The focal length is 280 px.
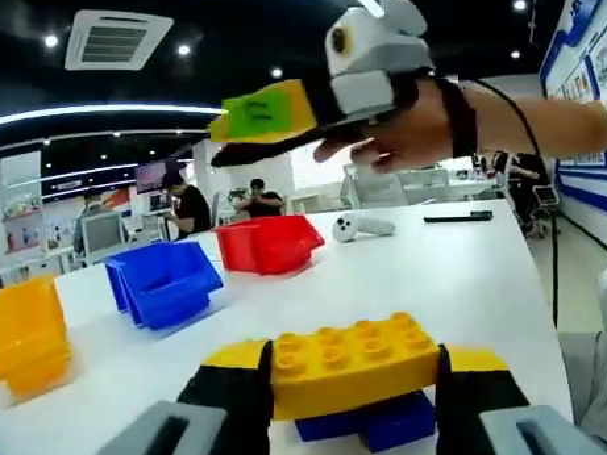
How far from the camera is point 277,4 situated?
2.131 m

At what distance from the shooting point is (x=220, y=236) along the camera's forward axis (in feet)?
1.586

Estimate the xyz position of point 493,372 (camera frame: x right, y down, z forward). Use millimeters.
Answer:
(59, 48, 65)

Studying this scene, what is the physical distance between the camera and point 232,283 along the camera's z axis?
41.1cm

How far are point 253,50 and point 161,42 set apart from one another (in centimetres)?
123.4

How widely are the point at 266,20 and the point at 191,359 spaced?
3.229 meters

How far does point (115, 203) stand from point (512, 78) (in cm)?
833.6

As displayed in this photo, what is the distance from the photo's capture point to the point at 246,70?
3.531 metres

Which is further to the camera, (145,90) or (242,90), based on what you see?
(242,90)

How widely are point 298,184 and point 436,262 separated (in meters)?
5.272

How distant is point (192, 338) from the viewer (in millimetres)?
244

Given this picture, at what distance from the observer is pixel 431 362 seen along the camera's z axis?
90 millimetres

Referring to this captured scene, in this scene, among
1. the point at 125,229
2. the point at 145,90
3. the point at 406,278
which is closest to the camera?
the point at 406,278

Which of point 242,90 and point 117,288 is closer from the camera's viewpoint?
point 117,288

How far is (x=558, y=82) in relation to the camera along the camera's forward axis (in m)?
2.053

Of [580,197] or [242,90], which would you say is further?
[242,90]

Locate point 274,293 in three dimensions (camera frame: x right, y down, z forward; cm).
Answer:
(-3.7, 8.3, 34.0)

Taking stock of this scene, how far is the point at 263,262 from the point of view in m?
0.420

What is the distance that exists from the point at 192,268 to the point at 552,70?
451.2 cm

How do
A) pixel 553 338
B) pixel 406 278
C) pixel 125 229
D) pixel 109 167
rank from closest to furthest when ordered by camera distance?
pixel 553 338
pixel 406 278
pixel 125 229
pixel 109 167

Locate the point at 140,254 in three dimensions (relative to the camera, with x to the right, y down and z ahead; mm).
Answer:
(-260, 43, 383)

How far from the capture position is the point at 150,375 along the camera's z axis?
0.180 meters

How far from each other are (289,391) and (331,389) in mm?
15
